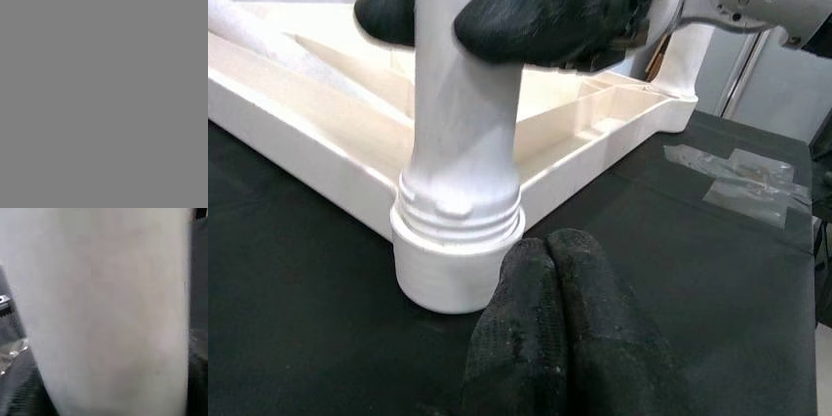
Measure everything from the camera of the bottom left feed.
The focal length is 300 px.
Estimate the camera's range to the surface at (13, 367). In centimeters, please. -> 7.2 centimeters
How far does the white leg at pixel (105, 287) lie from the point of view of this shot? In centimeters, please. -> 5.2 centimeters
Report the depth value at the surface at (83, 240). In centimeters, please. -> 5.1 centimeters
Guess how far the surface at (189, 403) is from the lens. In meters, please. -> 0.071 meters
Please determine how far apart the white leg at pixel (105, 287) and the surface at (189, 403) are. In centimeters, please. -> 3.8 centimeters
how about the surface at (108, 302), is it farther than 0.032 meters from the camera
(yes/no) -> yes
